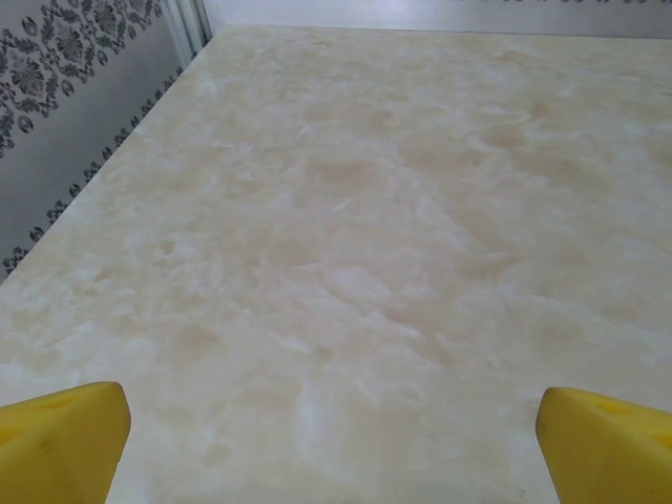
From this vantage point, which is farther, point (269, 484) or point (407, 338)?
point (407, 338)

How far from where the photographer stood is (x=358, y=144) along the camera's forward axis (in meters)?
0.367

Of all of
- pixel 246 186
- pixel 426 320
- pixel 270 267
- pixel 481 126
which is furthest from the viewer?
pixel 481 126

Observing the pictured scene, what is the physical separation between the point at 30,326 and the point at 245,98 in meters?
0.285

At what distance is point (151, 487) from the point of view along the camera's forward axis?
0.207 metres

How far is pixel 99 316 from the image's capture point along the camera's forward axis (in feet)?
0.897

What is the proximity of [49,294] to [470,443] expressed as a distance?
0.289 metres

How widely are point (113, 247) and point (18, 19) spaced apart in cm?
21.1

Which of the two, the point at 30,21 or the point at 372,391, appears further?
the point at 30,21

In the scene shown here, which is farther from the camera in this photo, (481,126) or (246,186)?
(481,126)

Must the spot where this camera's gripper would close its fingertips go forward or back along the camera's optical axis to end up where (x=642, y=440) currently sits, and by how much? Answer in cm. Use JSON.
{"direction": "back", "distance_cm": 2.7}

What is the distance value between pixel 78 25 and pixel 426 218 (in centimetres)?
37.7

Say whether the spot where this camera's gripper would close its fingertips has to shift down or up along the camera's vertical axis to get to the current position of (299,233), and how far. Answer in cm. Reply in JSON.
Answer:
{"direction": "up", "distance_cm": 5.0}

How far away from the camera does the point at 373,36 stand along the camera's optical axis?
19.46 inches

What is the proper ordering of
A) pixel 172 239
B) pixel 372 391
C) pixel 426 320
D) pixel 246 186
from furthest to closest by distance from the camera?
1. pixel 246 186
2. pixel 172 239
3. pixel 426 320
4. pixel 372 391

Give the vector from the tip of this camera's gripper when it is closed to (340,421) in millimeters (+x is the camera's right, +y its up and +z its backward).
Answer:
(5, -55, -127)

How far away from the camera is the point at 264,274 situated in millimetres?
285

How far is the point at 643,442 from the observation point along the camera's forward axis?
6.6 cm

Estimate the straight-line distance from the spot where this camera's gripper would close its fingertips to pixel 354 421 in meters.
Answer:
0.138

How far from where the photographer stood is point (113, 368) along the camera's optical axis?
0.249 meters

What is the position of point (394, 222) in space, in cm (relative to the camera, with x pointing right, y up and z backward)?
(4.8, 2.5, -30.7)

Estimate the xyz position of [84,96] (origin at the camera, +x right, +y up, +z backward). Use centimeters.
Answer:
(-24.5, 16.0, -41.0)

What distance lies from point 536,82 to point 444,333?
30.5 cm

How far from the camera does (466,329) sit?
0.818ft

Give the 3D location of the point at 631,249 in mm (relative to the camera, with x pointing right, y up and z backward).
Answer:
(205, 4, -277)

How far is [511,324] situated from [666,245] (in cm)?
13.1

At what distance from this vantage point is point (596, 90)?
0.392m
